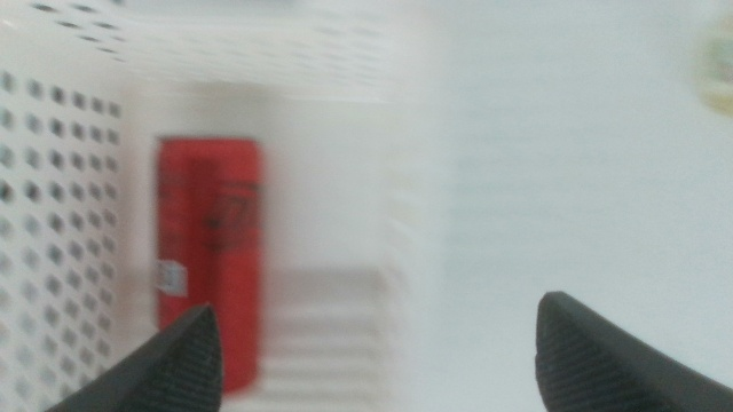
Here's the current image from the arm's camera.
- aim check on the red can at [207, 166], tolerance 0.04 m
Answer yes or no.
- no
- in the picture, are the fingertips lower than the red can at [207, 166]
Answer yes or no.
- yes
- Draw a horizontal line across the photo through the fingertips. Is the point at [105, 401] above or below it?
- below
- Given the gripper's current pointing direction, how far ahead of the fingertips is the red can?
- roughly 0.147 m
